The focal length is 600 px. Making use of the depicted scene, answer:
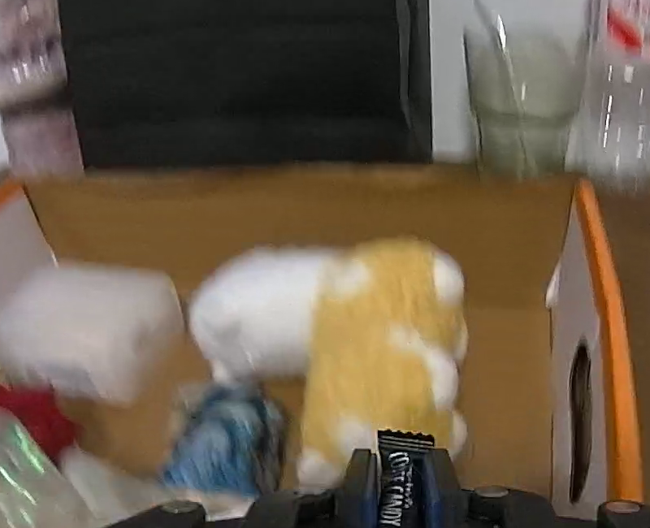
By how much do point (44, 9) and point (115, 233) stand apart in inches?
8.89

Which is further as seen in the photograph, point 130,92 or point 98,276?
point 130,92

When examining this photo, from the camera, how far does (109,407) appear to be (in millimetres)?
269

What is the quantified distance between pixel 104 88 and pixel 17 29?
10.4 centimetres

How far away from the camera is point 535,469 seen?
0.698 feet

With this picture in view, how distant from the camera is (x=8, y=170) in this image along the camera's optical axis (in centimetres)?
52.5

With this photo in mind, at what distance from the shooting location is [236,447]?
214 millimetres

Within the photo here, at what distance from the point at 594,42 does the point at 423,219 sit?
0.19 metres

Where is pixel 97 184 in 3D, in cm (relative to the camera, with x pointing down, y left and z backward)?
(-4.7, 13.3, -33.4)

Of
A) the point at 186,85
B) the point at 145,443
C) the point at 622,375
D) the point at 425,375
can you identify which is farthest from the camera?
the point at 186,85

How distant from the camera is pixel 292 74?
369 millimetres

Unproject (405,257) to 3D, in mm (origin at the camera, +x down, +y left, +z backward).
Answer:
(-2, -32, -238)

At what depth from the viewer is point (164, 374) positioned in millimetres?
282

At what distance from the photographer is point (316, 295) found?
9.65 inches

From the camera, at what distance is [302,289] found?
24.8cm

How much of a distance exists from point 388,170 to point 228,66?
0.16 metres

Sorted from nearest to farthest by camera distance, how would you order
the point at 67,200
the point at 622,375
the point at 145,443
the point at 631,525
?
1. the point at 631,525
2. the point at 622,375
3. the point at 145,443
4. the point at 67,200

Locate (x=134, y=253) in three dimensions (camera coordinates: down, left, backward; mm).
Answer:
(-7, 115, -351)

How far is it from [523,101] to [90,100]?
31.7cm

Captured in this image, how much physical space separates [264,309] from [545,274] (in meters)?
0.14

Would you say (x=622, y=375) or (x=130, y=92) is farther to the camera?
(x=130, y=92)

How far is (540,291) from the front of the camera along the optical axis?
29.2 centimetres

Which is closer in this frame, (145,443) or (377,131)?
(145,443)
